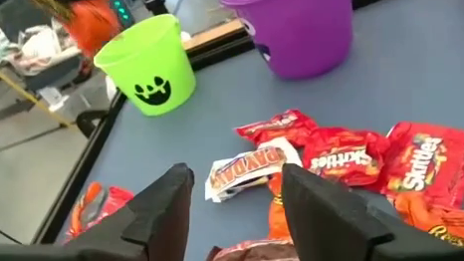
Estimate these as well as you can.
Query: From the wrist camera, does the candy seen at (290, 125) show up left or right of the gripper?
Result: It's right for the candy seen at (290, 125).
Query: gap between jaw tips and the green basket seen at (141, 59)?
Result: About 0.376 m from the green basket seen at (141, 59).
Query: How far forward is the candy seen at (290, 125), measured from the fingertips along where the gripper points?
Result: The candy seen at (290, 125) is 0.238 m ahead.
